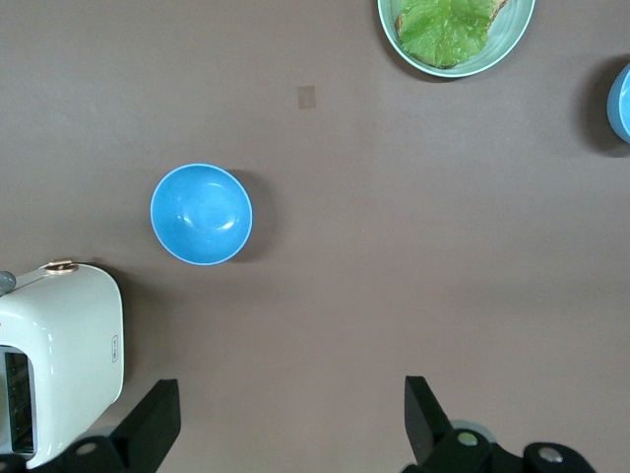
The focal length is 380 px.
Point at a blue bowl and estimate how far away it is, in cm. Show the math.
Position in the image: (202, 216)
Edges: (201, 164), (201, 264)
Size in pixels = 264 - 164 = 100 px
Physical size ≈ 13.3 cm
Depth = focal length · physical size / size in pixels = 380 · 13.3 / 100 = 50.5 cm
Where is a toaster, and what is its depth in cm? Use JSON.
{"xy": [62, 355], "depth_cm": 44.6}
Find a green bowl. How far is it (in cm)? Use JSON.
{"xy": [508, 27], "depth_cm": 49.3}
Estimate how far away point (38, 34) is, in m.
0.510
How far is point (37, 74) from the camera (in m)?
0.520
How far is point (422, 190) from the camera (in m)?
0.546
